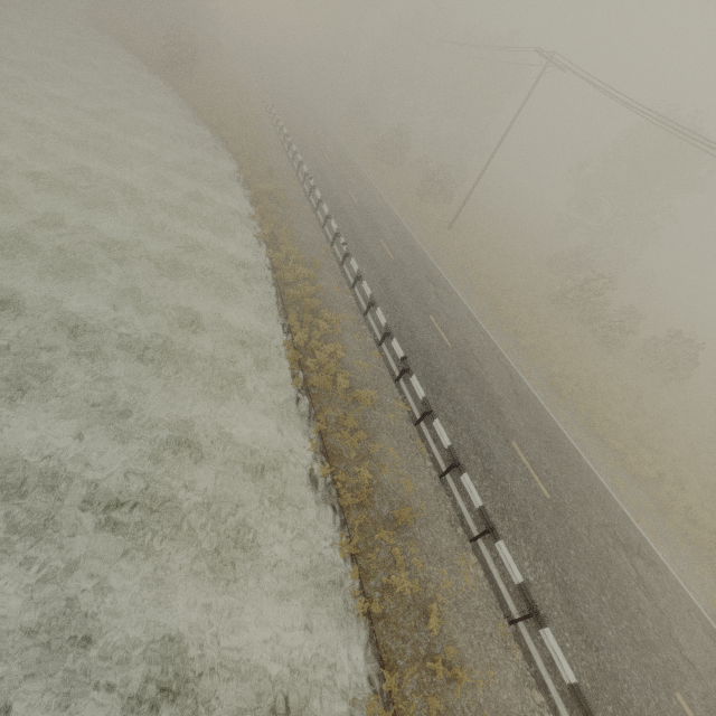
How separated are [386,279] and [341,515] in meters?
13.0

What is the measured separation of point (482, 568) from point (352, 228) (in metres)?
19.2

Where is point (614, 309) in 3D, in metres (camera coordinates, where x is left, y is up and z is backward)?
(-19.72, 3.74, -27.50)

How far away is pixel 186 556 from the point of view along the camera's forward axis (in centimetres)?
826

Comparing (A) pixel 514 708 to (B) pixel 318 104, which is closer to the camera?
(A) pixel 514 708

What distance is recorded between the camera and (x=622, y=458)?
52.8 feet

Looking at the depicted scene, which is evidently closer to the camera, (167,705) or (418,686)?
(167,705)

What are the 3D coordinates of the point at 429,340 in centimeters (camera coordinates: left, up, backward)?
(-330, 81, -1664)

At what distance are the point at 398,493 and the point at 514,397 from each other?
8.06m

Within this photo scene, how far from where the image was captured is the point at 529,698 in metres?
8.18

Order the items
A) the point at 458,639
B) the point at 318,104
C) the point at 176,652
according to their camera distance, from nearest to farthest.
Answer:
the point at 176,652
the point at 458,639
the point at 318,104

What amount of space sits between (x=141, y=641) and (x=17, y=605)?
2.37 m

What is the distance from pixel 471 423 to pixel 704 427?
18.1 metres

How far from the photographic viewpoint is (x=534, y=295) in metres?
26.6

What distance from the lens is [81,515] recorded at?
8094 mm

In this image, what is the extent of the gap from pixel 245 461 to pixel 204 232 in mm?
12688

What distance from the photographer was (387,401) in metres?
13.3

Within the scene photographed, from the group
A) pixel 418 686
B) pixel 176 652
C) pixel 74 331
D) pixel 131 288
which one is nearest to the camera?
pixel 176 652

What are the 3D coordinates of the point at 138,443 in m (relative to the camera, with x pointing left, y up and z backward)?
(5.91, -2.30, -9.62)

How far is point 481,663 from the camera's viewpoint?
328 inches

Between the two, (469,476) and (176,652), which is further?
(469,476)

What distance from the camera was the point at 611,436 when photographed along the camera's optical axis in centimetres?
1700

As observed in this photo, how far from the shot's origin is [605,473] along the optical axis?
48.8 ft
